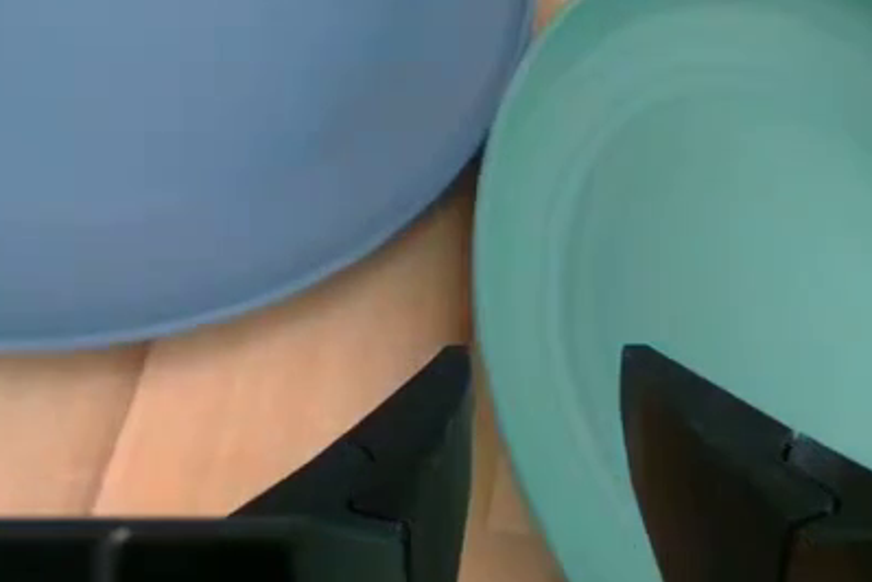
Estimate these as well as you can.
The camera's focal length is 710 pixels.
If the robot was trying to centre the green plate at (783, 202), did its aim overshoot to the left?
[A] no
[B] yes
[B]
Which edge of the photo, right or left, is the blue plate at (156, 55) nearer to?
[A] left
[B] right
[A]
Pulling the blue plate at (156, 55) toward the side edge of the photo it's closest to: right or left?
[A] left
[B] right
[A]
